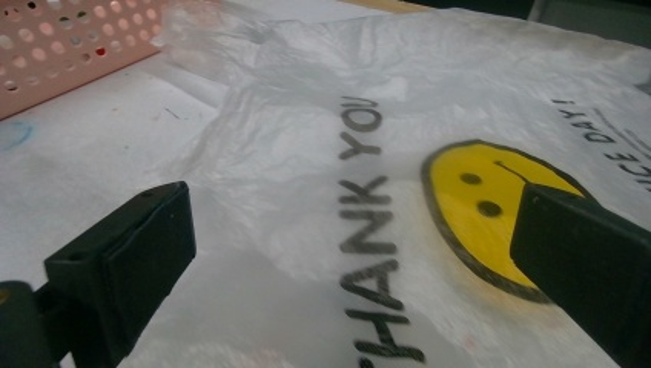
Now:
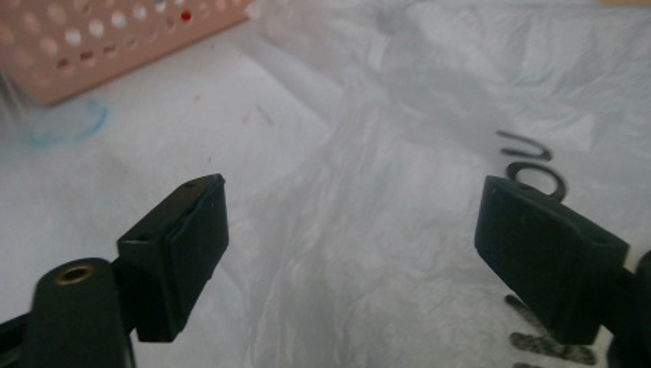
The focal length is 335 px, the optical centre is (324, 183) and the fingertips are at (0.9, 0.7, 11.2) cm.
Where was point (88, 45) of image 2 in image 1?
[12, 76]
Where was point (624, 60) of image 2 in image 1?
[421, 44]
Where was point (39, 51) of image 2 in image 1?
out of view
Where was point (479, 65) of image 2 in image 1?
[331, 59]
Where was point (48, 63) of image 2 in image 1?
out of view
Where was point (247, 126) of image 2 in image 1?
[158, 122]
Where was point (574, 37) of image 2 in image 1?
[389, 34]
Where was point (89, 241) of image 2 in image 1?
[21, 215]
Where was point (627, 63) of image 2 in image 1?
[423, 46]
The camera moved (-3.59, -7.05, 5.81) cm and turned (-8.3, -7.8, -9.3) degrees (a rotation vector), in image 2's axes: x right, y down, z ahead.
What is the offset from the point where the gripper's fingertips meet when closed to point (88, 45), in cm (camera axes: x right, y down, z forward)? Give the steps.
Same point in image 1: (12, 76)
Lens distortion: small
Corrected for the turn = (12, 76) rotated by (8.3, 7.8, 9.3) degrees = (95, -10)
Shift in y = -10 - 45 = -55 px
Pixels from centre = -10 - 183 = -193 px
Depth = (focal length * move down - pixels from centre * move ahead) / shift = (335 * (-7.05) - (-193) * 5.81) / (-55) = (-2361.75 - (-1121.33)) / (-55) = -1240.42 / (-55) = 22.6 cm
Right of the camera ≈ -16.2 cm
Down from the camera ≈ -9.4 cm
Offset = (right, down, depth) - fingertips = (-16.2, -9.4, 22.6) - (0.9, 0.7, 11.2) = (-17.1, -10.1, 11.4) cm
Would the fingertips close on that exact spot? no
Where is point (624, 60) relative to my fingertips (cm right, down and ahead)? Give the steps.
Same point in image 1: (421, 44)
Lens distortion: small
Corrected for the turn = (421, 44) rotated by (8.3, 7.8, 9.3) degrees = (511, -3)
Shift in x = 511 - 624 = -113 px
Pixels from centre = 511 - 324 = 187 px
Depth = (focal length * move right - pixels from centre * move ahead) / shift = (335 * (-3.59) - 187 * 5.81) / (-113) = (-1202.65 - 1086.47) / (-113) = -2289.12 / (-113) = 20.3 cm
Right of the camera = (x - centre x) * depth / focal length = (624 - 324) * 20.3 / 335 = 18.2 cm
Down from the camera = (y - centre y) * depth / focal length = (60 - 183) * 20.3 / 335 = -7.5 cm
Offset = (right, down, depth) - fingertips = (18.2, -7.5, 20.3) - (0.9, 0.7, 11.2) = (17.3, -8.2, 9.1) cm
Would the fingertips close on that exact spot? no
